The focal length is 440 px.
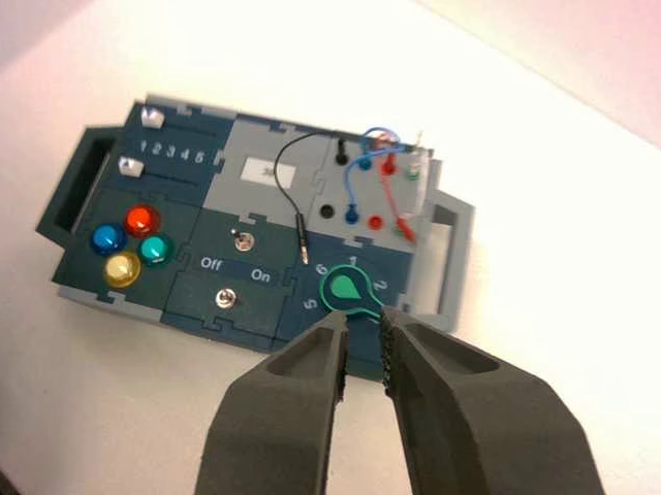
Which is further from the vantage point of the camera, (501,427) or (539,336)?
(539,336)

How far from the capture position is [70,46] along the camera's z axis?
0.587 m

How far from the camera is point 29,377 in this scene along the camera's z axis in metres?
0.447

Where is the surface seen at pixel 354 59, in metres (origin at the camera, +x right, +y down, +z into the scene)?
(0.031, -0.243, 0.561)

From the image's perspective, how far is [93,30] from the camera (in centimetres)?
59.5

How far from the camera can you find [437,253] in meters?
0.413

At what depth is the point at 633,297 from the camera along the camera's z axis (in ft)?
1.463

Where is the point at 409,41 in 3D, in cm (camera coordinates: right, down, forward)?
(10.3, -26.9, 56.7)

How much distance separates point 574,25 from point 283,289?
16.56 inches

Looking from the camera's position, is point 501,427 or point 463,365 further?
point 463,365

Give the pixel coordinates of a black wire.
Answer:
(302, 229)

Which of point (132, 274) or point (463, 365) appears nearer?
point (463, 365)

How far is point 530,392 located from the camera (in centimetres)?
8.1

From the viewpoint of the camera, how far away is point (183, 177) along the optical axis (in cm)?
41.5

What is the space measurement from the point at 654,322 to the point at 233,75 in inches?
21.82

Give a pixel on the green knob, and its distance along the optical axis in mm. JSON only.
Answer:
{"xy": [354, 290], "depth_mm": 352}

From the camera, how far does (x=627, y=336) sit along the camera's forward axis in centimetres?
43.3

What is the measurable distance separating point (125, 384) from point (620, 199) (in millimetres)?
564

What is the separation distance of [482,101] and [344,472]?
44.4 centimetres
